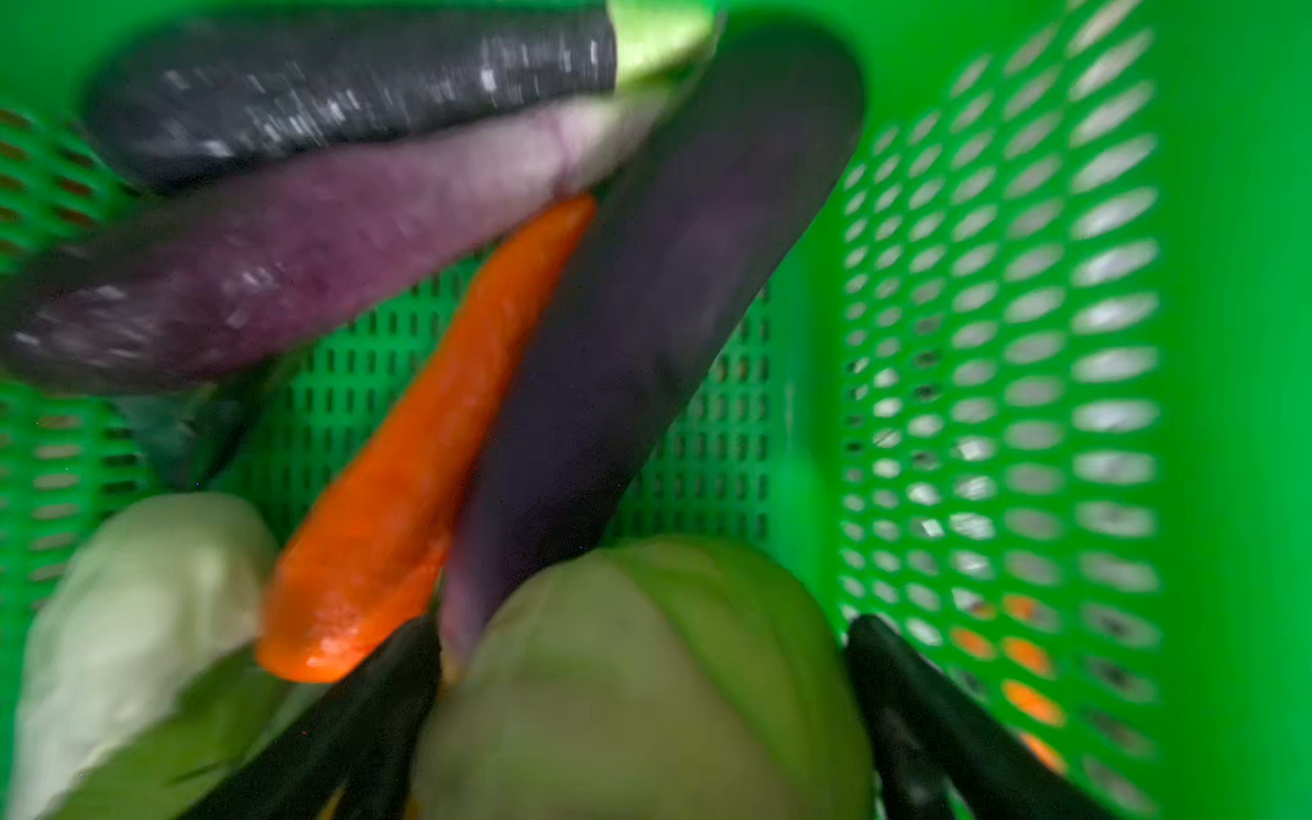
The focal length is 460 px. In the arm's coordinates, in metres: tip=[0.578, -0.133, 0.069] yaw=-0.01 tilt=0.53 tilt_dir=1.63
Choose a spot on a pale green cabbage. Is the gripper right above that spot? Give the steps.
Pale green cabbage: at (626, 709)
Where the gripper would land: (640, 648)
Error right in the image ≈ 0.000 m
Error up in the image ≈ 0.008 m (measured in the arm's xy plane; from this camera angle, the point appears below the landing spot)
Image right, in the arm's axes = (cos(yaw), sin(yaw)) = (cos(-0.01), sin(-0.01)) = (1.000, -0.010)
Image up, in the arm's axes = (-sin(yaw), cos(yaw)) = (0.010, 1.000)
Move = error right × image right + error up × image up = 0.000 × (1.000, -0.010) + 0.008 × (0.010, 1.000) = (0.000, 0.008) m
New position = tip + move = (0.578, -0.133) + (0.000, 0.008) = (0.578, -0.125) m
Length of the move = √(0.000² + 0.008²) = 0.008 m
Lined up (within 0.02 m)? 0.008 < 0.02, so yes
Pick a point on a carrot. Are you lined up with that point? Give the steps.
Carrot: at (426, 462)
Where the gripper would land: (640, 648)
Error right in the image ≈ -0.054 m
Error up in the image ≈ 0.034 m
Image right, in the arm's axes = (cos(yaw), sin(yaw)) = (cos(-0.01), sin(-0.01)) = (1.000, -0.010)
Image up, in the arm's axes = (-sin(yaw), cos(yaw)) = (0.010, 1.000)
Move = error right × image right + error up × image up = -0.054 × (1.000, -0.010) + 0.034 × (0.010, 1.000) = (-0.054, 0.035) m
New position = tip + move = (0.578, -0.133) + (-0.054, 0.035) = (0.524, -0.098) m
Length of the move = √((-0.054)² + 0.035²) = 0.064 m
Lined up (within 0.02 m)? 0.064 ≥ 0.02, so no
